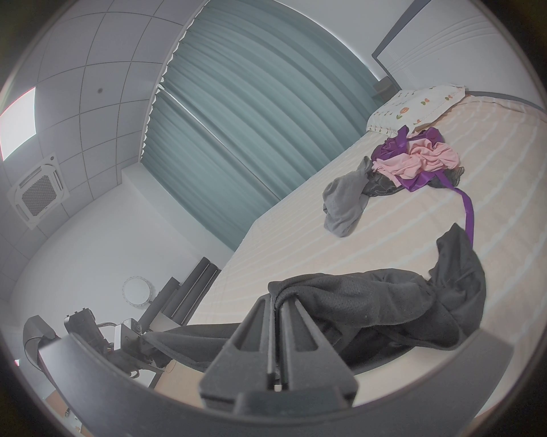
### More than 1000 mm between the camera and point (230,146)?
yes

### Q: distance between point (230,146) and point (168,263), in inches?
It's about 88.9 in.

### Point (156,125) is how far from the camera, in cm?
Estimated at 175.6 cm.

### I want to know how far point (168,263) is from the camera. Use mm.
About 2274 mm.

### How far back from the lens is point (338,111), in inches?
Its depth is about 45.6 in.

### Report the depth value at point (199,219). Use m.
2.714 m from the camera.

